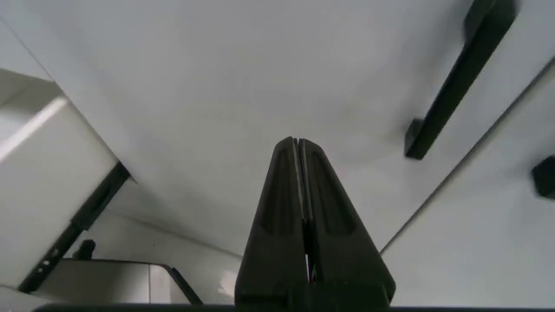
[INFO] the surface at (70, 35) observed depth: 24 cm
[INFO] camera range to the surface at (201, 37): 19 cm
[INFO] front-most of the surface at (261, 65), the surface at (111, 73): the surface at (261, 65)
